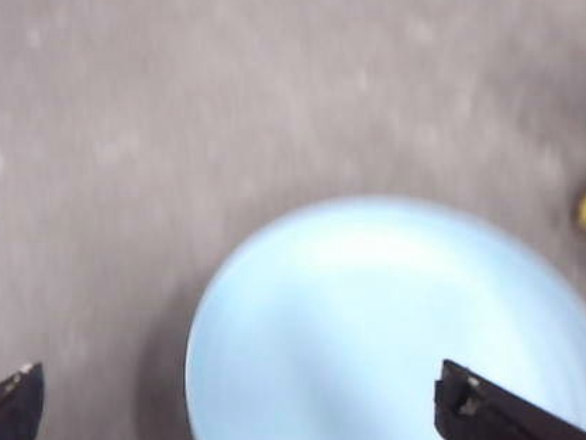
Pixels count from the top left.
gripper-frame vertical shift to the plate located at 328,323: 8.2 cm down.
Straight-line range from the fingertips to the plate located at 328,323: 21.3 cm.
